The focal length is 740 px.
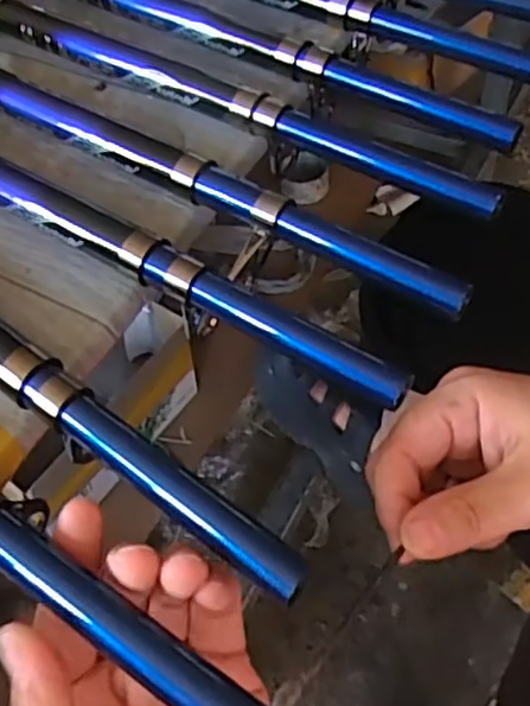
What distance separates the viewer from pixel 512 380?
28.2 centimetres

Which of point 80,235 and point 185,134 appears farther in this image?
point 185,134

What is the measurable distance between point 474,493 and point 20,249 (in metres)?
0.198

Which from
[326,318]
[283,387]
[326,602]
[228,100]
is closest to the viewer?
[228,100]

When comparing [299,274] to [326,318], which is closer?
[299,274]

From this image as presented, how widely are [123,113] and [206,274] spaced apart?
12.3 centimetres

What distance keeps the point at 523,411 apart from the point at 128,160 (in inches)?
7.29

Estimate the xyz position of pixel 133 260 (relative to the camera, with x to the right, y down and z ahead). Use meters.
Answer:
(-0.049, -0.035, 0.274)

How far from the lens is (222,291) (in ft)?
0.868

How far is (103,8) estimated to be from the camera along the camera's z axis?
38.3cm

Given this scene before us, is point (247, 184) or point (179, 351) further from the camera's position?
point (179, 351)

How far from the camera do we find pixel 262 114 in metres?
0.314

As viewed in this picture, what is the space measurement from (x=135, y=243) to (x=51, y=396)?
6.7cm

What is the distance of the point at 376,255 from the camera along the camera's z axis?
0.267 meters

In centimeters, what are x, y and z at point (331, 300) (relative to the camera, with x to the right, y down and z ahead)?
(11.0, -8.8, 122.8)

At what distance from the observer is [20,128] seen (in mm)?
338

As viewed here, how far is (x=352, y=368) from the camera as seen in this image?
24.6 cm

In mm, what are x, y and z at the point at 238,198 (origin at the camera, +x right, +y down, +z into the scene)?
(-10, -61, 287)

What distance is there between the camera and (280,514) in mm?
860

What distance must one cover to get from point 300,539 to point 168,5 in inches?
31.23

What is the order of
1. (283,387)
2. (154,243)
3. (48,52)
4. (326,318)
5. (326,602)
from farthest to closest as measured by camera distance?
(326,318) > (326,602) > (283,387) > (48,52) > (154,243)

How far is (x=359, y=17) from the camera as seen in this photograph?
0.353 meters
